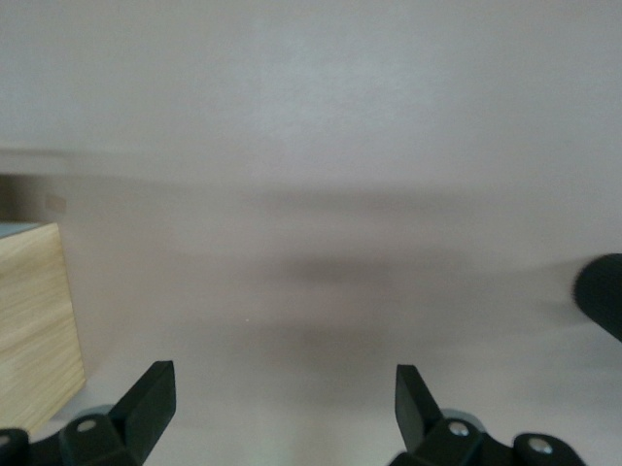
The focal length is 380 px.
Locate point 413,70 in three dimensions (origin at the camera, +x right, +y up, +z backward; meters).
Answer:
(0.115, 0.189, -0.430)

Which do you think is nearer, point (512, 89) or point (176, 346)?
point (512, 89)

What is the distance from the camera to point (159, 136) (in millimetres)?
468

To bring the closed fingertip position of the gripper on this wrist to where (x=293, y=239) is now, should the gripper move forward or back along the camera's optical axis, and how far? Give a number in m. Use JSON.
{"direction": "forward", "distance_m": 0.328}

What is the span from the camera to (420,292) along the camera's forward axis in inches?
19.73

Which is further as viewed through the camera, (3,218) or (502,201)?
(3,218)

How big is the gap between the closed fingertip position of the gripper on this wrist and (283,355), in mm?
394

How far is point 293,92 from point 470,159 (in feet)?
0.745

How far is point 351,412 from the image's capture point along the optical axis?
55.8cm

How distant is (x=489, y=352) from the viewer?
1.700 feet

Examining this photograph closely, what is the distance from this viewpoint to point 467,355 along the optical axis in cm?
52.2

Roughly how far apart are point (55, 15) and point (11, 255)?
0.287 m

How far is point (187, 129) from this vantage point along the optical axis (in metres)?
0.463

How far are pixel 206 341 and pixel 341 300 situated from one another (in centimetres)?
20.5

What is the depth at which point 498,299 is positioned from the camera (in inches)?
19.57

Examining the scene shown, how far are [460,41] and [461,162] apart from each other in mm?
136

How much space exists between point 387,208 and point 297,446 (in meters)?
0.396

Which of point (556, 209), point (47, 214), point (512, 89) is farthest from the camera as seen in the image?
point (47, 214)

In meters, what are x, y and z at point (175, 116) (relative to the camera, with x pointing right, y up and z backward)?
(-0.170, 0.146, -0.460)

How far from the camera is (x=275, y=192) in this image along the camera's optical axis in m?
0.477

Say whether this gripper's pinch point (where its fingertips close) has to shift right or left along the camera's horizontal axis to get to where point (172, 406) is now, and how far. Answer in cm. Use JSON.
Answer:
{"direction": "left", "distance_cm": 4.9}

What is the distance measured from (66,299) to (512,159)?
2.041 feet

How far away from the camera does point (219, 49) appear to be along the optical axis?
1.434 feet

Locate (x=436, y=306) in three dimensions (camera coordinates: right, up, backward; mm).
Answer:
(166, -97, -505)

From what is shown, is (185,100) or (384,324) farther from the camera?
(384,324)

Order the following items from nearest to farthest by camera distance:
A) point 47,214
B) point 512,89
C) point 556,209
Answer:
point 512,89 < point 556,209 < point 47,214

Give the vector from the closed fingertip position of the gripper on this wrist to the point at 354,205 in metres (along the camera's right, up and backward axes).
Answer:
(0.062, 0.097, -0.312)
